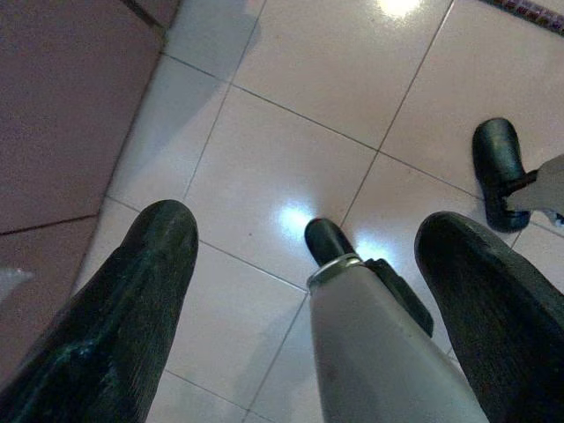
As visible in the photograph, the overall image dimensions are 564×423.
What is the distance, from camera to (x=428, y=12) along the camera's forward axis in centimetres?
57.8

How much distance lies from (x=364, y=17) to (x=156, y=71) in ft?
1.23

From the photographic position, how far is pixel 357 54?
1.982 ft

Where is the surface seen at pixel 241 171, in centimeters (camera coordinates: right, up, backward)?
(-7.7, 7.3, -65.4)

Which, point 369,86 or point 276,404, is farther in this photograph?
point 276,404

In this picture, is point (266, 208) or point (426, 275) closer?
point (426, 275)

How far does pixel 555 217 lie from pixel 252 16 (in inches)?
22.48

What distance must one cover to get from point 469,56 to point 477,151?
0.16 metres

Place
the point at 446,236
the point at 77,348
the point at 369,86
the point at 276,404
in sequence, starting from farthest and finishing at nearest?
the point at 276,404 > the point at 369,86 > the point at 446,236 > the point at 77,348

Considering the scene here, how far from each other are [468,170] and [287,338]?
1.515 feet

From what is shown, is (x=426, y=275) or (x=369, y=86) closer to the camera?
(x=426, y=275)

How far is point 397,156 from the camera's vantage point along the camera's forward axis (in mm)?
631

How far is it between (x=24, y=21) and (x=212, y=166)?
0.35 m

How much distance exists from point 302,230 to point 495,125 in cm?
38.3

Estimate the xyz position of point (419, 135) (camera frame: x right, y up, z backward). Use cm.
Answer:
(23.8, 13.3, -62.2)

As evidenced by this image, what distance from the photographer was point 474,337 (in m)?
0.08

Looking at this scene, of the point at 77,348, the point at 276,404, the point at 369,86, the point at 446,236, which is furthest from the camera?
the point at 276,404

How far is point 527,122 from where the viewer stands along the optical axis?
23.66 inches

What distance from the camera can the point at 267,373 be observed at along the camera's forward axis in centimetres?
71.8

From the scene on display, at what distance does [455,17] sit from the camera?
23.01 inches

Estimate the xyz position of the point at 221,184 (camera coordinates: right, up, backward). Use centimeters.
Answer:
(-11.6, 4.9, -66.1)

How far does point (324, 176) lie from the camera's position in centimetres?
64.0

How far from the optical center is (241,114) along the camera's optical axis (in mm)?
638
